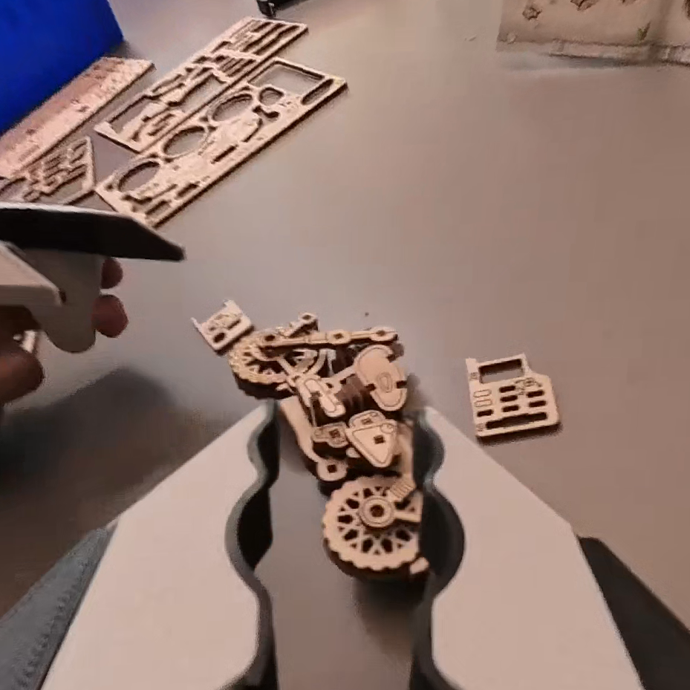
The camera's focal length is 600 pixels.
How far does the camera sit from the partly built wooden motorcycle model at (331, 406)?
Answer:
197 millimeters
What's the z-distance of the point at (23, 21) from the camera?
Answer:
596 millimeters
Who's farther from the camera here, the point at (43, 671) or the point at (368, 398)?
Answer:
The point at (368, 398)
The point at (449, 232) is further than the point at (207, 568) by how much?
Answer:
212 millimeters
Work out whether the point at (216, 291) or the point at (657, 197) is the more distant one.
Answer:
The point at (216, 291)
